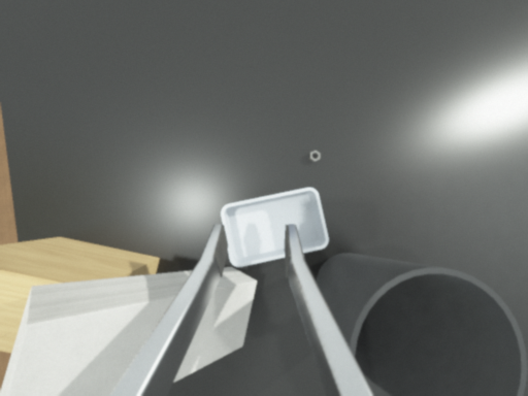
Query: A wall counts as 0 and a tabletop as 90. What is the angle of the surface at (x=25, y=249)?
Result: 0 degrees
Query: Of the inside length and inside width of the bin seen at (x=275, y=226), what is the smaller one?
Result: 4.9 centimetres
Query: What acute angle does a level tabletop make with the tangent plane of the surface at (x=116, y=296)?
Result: 90 degrees
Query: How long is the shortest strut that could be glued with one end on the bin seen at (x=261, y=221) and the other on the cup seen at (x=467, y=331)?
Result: 1.7 centimetres
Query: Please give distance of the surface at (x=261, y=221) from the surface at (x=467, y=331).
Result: 15.6 centimetres
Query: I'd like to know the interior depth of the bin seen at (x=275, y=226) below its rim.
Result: 2.2 centimetres
